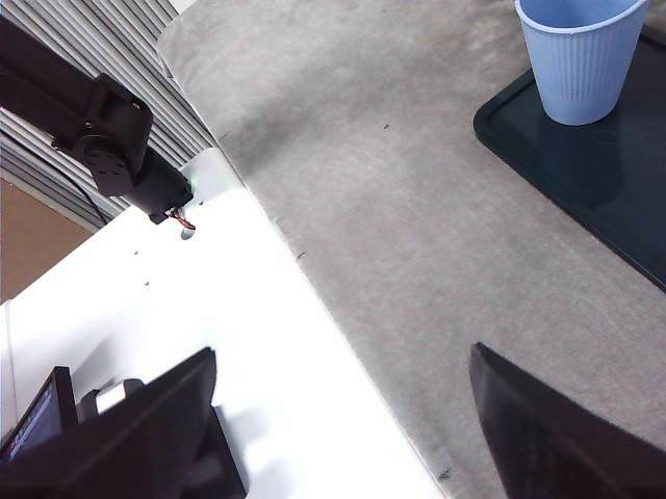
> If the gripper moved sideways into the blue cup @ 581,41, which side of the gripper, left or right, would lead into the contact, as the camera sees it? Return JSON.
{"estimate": "right"}
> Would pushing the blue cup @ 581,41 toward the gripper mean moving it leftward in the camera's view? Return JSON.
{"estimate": "yes"}
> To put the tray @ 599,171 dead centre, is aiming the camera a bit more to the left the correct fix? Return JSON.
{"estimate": "no"}
